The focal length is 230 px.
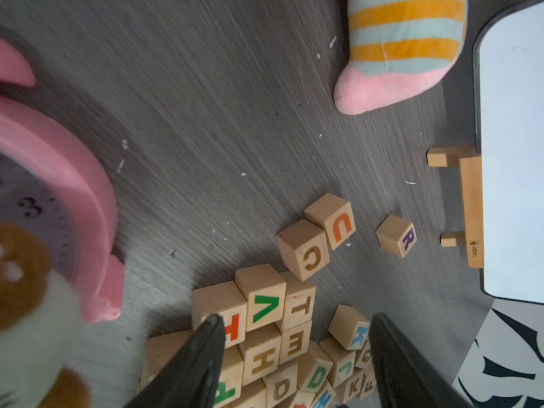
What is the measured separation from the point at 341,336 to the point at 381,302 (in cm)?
9.7

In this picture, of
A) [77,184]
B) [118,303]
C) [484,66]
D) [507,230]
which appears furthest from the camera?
[507,230]

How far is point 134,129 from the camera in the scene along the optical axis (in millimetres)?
130

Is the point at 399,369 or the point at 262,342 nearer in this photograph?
the point at 399,369

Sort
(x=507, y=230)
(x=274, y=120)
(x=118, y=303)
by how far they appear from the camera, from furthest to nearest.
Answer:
(x=507, y=230) > (x=274, y=120) > (x=118, y=303)

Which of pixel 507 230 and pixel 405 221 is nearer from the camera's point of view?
pixel 405 221

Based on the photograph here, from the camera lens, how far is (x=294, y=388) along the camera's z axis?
204mm

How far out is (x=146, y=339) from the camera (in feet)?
0.528

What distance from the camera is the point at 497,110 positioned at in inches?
8.25

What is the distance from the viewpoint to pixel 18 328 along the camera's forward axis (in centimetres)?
7.1

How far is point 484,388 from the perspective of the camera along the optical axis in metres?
0.615

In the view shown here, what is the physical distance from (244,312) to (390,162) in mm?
204

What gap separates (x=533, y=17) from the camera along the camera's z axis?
15.9cm

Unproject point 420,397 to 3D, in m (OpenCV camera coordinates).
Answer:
(0.038, 0.046, 0.058)

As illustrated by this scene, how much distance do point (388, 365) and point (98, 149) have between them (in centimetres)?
15.3

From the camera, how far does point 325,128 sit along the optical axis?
0.624 ft

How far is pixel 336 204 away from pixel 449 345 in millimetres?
568

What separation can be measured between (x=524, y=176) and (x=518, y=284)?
21.1cm

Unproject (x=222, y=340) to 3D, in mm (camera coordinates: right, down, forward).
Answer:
(-20, 52, 99)

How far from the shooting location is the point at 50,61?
10.9cm

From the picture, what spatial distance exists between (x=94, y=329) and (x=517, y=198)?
41.3 centimetres

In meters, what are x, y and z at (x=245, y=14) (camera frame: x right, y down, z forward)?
(-0.016, -0.108, 0.140)

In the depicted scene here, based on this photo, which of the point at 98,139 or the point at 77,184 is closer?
the point at 77,184
